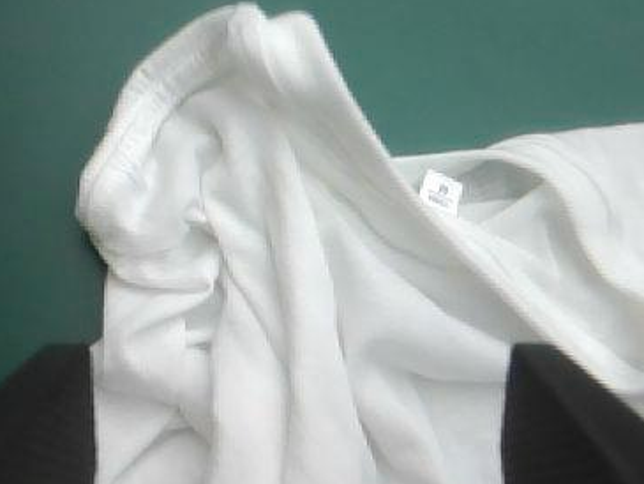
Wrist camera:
What depth does the camera see the surface at 531,48 at? Roughly is fine. Answer: Looks like 36 cm.
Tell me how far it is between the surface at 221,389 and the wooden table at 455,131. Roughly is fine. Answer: I don't see a wooden table.
In three-dimensional space, how far apart are the small label at 443,193 and the surface at 194,232? Roughly is fine. Answer: Looks like 9 cm.
How far away does the surface at 22,389 sit from the point where this was shot? Roughly is fine. Answer: The camera is 10 cm from the surface at 22,389.
